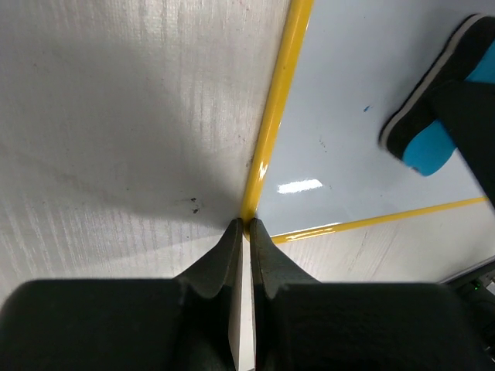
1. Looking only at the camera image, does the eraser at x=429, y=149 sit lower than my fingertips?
no
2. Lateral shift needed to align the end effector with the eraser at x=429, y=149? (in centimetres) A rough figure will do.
10 cm to the right
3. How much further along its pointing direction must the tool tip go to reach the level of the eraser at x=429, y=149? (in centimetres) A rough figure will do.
around 3 cm
